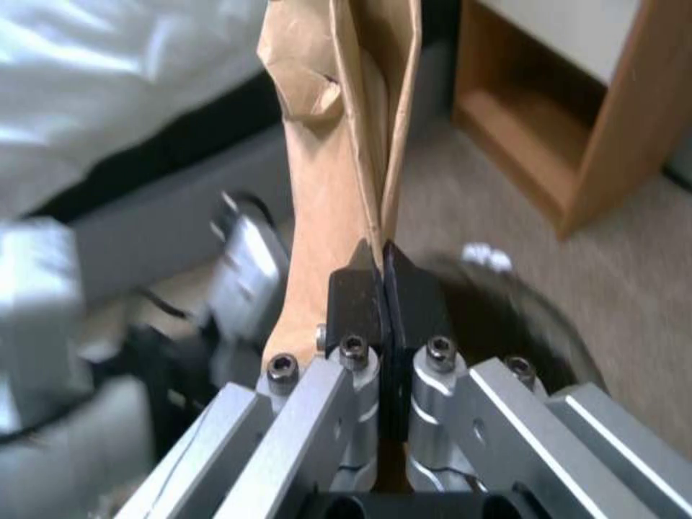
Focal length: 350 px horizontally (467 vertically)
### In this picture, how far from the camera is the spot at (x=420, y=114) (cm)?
It's roughly 100.6 cm from the lens.

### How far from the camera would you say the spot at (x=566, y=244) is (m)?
Looks like 0.789 m.

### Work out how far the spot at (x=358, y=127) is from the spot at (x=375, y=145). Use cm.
1.4 cm

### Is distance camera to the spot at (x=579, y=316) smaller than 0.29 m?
No.

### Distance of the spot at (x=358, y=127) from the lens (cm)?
13.5 cm from the camera.

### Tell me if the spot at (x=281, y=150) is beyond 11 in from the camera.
Yes.

